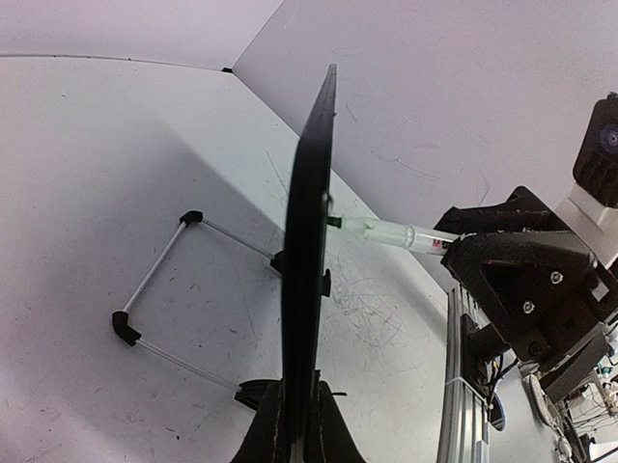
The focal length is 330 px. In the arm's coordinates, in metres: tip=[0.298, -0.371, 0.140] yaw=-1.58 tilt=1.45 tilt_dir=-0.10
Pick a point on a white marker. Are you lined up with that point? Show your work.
White marker: pixel (415, 238)
Spot straight below the gripper: (163, 457)
Gap right in the picture: about 0.020 m
Gap up in the picture: about 0.048 m
Picture right, in the arm's axes = (cos(yaw), sin(yaw)) = (cos(-1.58), sin(-1.58)) = (-0.009, -1.000)
Picture up, in the arm's axes = (-sin(yaw), cos(yaw)) = (1.000, -0.009)
Move = gap right * picture right + gap up * picture up = 0.020 * (-0.009, -1.000) + 0.048 * (1.000, -0.009) = (0.048, -0.020) m
Target = tip + move = (0.298, -0.371) + (0.048, -0.020) = (0.346, -0.391) m
Length of the move = sqrt(0.048^2 + (-0.020)^2) = 0.052 m
Lined up (within 0.02 m)? 0.052 >= 0.02, so no
